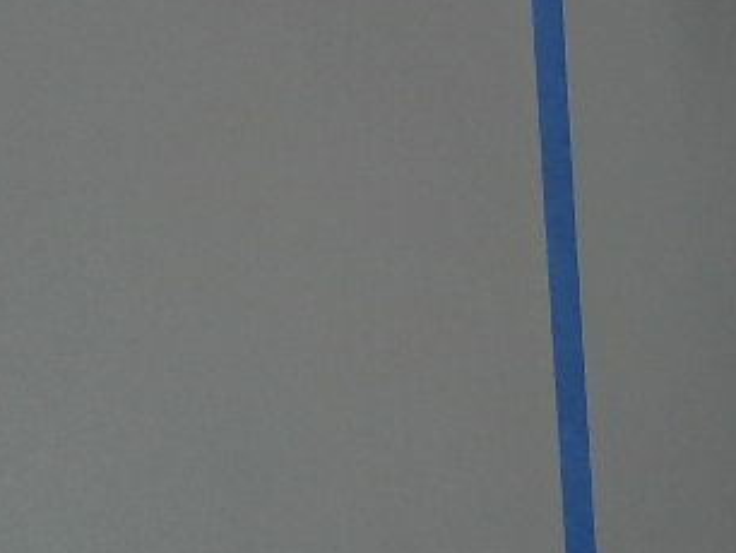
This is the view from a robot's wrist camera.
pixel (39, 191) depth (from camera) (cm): 35.2
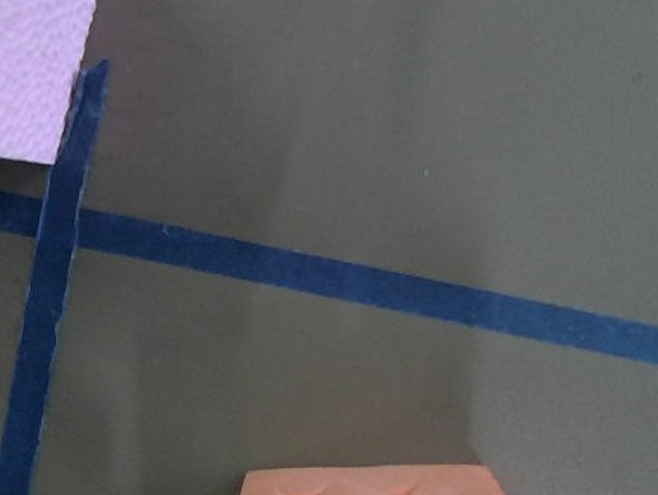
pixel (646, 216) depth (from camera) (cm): 17.9
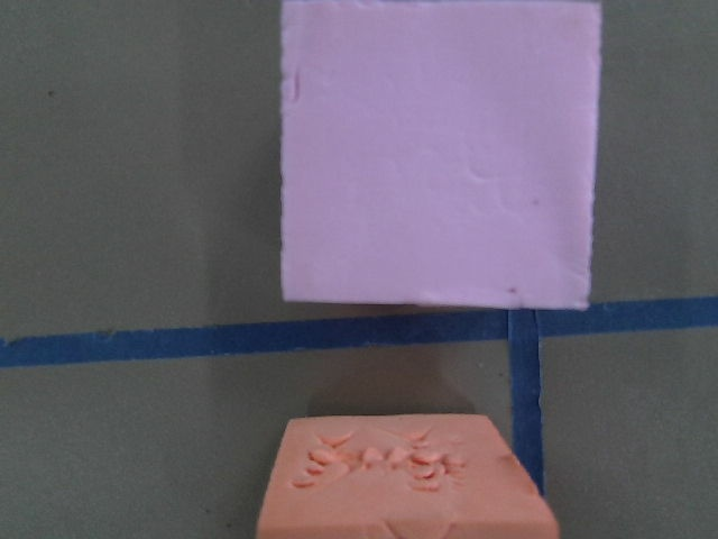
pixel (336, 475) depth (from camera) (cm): 12.1
